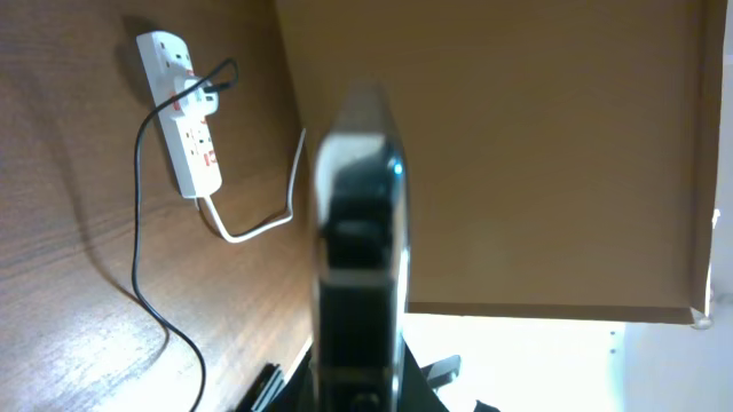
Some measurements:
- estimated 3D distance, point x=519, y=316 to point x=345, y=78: 665 millimetres.
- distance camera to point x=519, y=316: 847 millimetres.
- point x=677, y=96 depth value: 662 millimetres.
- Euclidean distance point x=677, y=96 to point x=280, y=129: 749 millimetres.
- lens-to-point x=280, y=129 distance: 773 millimetres.
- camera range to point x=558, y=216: 771 millimetres.
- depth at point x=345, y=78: 818 millimetres.
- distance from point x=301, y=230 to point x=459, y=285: 390 millimetres.
